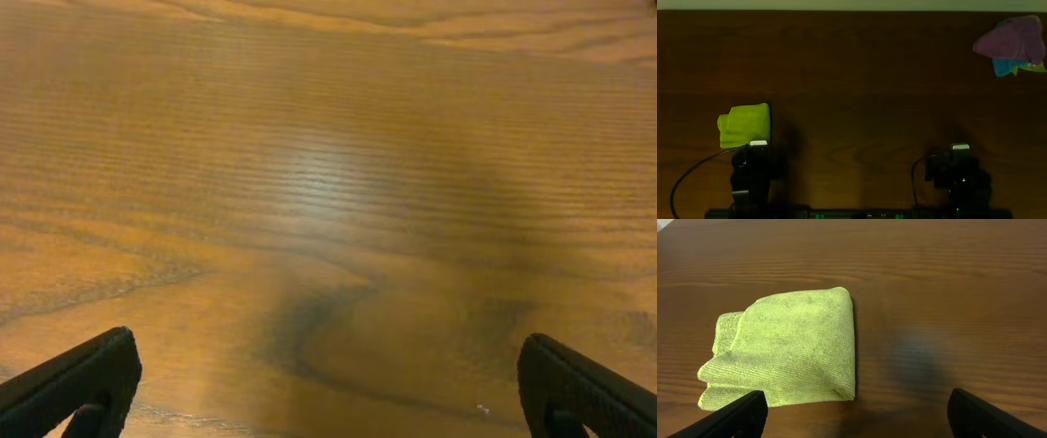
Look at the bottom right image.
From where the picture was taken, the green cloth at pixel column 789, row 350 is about 7.4 inches away.
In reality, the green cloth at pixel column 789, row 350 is 5.8 inches wide.
